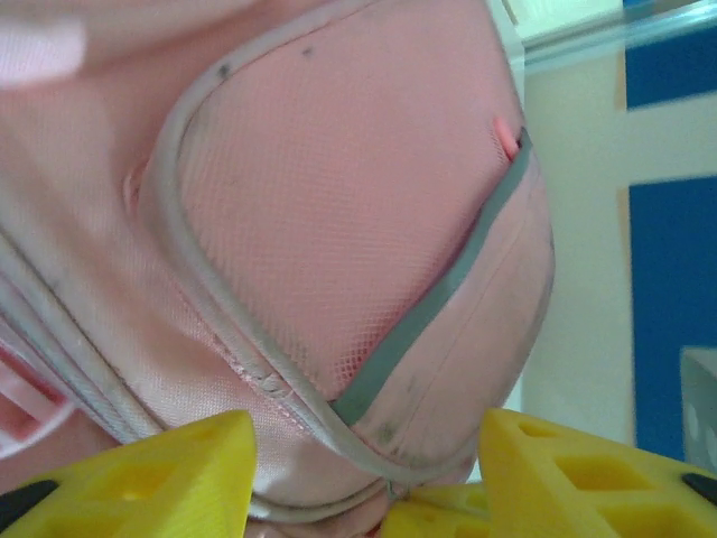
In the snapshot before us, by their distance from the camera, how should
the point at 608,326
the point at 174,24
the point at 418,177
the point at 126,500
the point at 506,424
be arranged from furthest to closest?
the point at 608,326, the point at 418,177, the point at 174,24, the point at 506,424, the point at 126,500

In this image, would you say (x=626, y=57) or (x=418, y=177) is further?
(x=626, y=57)

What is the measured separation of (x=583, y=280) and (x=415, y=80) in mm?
541

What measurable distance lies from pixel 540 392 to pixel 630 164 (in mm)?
354

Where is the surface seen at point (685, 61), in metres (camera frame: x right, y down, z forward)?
(0.454, -0.286, 0.609)

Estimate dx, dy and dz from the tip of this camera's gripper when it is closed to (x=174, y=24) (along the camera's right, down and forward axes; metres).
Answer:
(-0.059, -0.110, 0.041)

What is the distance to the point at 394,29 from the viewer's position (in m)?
0.188

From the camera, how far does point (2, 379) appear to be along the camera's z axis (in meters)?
0.128

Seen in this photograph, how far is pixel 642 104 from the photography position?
629 millimetres

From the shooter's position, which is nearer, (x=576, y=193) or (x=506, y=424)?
(x=506, y=424)

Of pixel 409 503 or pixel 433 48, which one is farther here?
pixel 433 48

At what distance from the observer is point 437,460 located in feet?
0.513

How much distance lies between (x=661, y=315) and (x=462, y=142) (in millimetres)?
517

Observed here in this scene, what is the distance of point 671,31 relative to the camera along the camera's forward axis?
2.032 ft

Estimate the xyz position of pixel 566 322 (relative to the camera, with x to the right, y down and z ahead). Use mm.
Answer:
(301, 81, 637)

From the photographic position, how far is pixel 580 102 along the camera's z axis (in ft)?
2.226

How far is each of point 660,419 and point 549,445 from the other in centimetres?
62.3

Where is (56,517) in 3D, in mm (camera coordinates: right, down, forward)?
(-40, 33, 57)

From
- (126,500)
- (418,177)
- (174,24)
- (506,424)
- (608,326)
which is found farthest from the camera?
(608,326)

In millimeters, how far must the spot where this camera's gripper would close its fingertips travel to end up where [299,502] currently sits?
69

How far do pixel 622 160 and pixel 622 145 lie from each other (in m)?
0.024

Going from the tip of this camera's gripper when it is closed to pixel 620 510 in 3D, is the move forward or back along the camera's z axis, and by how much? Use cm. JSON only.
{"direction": "back", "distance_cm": 3.6}

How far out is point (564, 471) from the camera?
6.9 cm

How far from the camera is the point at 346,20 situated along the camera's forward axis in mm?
167

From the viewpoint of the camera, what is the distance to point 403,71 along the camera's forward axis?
7.45 inches

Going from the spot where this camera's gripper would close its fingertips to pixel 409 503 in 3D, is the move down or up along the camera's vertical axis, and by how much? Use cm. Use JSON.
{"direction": "down", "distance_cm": 4.8}

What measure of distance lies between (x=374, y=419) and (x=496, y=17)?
60.7 centimetres
